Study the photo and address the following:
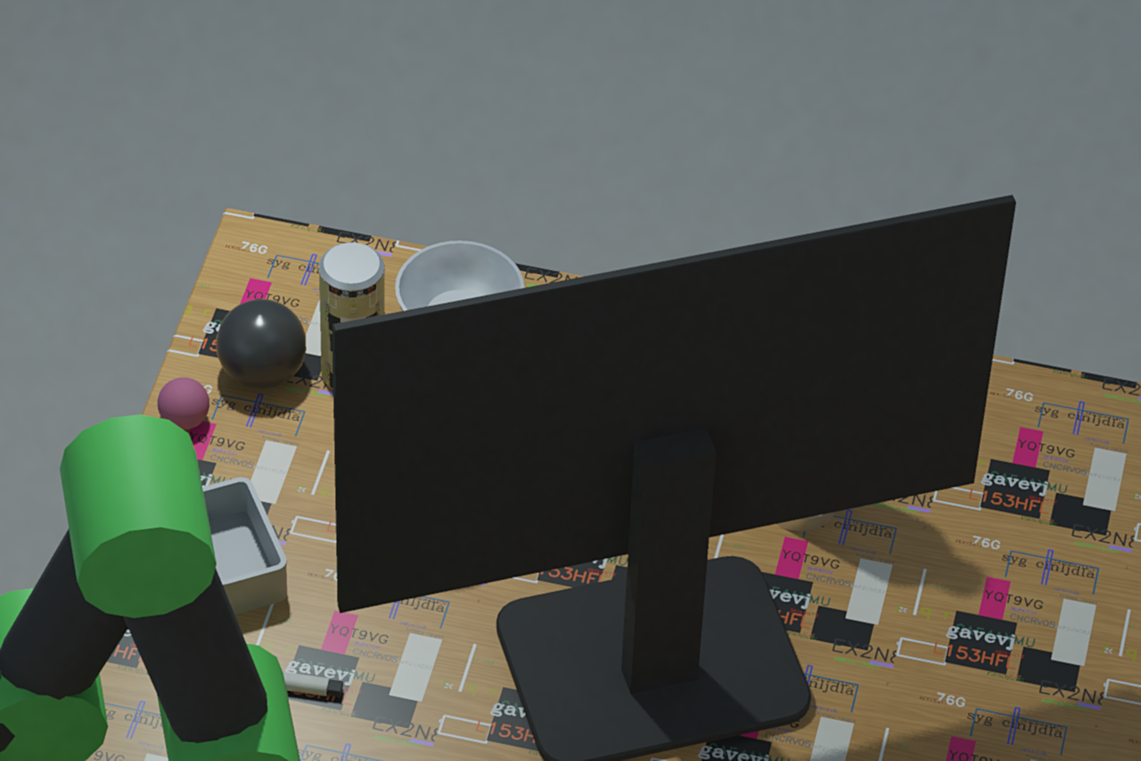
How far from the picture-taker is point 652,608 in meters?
3.279

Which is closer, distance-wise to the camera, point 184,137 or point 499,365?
point 499,365

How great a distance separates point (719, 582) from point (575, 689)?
15.9cm

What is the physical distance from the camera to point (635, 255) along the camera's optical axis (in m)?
4.689

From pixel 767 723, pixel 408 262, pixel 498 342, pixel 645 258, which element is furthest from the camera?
pixel 645 258

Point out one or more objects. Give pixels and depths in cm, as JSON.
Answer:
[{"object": "tray", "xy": [245, 546], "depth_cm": 344.9}, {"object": "ball", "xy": [184, 402], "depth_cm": 350.3}]

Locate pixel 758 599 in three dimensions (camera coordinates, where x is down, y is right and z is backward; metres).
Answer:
(0.173, 0.149, -3.418)

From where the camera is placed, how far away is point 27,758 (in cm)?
320.0

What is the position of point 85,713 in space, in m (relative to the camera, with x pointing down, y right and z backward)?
(0.245, -0.357, -3.173)

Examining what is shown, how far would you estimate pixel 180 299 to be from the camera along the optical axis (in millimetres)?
4626

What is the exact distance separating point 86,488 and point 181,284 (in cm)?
172.2

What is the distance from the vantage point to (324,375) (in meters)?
3.561

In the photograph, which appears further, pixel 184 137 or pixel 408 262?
pixel 184 137

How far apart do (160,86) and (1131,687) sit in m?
1.809

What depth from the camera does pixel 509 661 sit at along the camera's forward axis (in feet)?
11.061

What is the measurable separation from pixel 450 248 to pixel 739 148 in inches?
47.79

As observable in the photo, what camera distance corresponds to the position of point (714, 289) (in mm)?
3069

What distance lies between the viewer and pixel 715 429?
3.185 metres
